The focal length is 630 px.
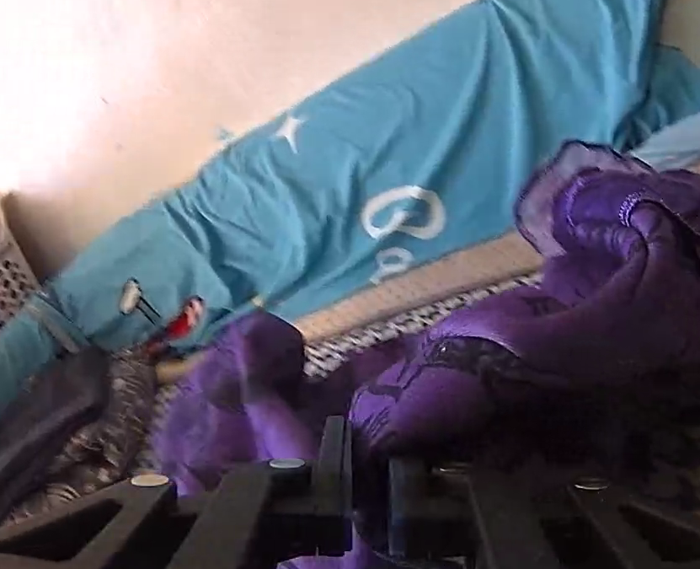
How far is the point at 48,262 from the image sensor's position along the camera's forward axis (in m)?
0.96

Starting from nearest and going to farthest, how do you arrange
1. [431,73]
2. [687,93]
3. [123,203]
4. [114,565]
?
[114,565], [687,93], [431,73], [123,203]

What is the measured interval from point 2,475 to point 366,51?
1.747 feet

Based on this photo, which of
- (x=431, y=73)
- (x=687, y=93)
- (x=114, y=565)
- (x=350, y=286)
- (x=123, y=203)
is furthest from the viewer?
(x=123, y=203)

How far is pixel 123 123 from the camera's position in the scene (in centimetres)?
71.5

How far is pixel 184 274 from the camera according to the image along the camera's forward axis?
66.8 cm

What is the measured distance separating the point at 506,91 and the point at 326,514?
1.239ft

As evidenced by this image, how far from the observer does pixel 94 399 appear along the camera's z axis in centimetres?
55.6

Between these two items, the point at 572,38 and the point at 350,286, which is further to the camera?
the point at 350,286

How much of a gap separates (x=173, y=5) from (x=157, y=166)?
0.697ft

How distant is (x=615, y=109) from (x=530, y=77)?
0.06 metres

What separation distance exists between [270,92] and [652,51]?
0.38 meters

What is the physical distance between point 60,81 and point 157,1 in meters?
0.21

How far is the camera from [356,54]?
0.55 meters

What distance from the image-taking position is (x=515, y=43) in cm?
39.3

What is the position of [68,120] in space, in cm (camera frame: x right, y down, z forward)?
(-37.1, -21.7, 75.1)

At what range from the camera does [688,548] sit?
68mm

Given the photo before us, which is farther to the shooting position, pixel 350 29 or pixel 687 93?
pixel 350 29

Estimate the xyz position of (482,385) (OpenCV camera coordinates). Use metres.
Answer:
(0.025, 0.019, 0.115)

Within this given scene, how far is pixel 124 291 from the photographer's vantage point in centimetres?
74.0

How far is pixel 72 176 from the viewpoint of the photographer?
2.662 ft

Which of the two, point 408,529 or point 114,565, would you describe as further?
point 408,529

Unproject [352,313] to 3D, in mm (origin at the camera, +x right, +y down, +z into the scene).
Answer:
(2, 24, 520)
